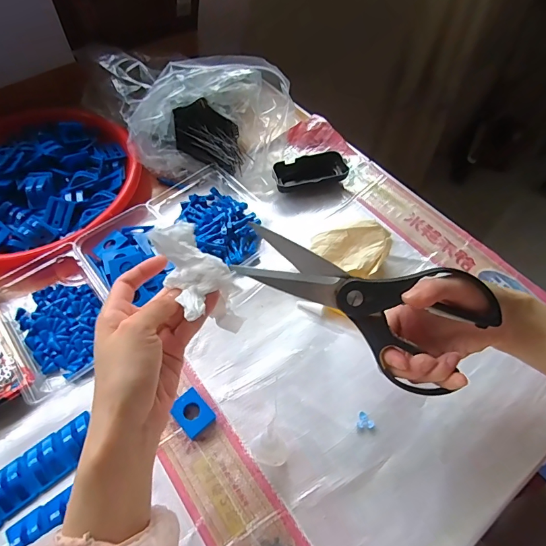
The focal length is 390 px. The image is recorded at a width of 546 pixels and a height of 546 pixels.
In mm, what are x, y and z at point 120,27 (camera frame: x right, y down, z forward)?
(-262, -423, 668)

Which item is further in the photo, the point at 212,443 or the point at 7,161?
the point at 7,161

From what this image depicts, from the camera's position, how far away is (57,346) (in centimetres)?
44.3

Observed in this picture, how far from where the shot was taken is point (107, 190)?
559mm

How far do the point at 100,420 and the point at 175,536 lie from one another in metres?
0.095

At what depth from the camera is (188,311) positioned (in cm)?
29.9

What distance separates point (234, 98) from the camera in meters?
0.607

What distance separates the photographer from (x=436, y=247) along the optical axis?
523mm

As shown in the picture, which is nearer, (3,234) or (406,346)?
(406,346)

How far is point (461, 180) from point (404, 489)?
1.779 meters

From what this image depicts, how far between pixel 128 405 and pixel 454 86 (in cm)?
145.9

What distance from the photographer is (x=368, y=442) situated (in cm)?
38.8

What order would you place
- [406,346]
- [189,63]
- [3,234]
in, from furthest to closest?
1. [189,63]
2. [3,234]
3. [406,346]

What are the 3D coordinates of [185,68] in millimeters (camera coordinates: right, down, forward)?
(-129, -303, 572)

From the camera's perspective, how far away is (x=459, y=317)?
1.063 feet

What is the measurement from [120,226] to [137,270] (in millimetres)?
208

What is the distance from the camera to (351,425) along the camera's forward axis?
39.8 centimetres

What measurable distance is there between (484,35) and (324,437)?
4.557ft

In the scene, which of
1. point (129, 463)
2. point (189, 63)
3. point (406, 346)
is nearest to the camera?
point (129, 463)

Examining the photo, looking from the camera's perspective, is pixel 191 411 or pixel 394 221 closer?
pixel 191 411

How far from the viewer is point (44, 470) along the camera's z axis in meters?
0.371

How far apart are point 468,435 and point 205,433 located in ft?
0.877

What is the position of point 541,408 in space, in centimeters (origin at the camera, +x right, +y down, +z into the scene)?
(28.7, 14.4, 41.3)
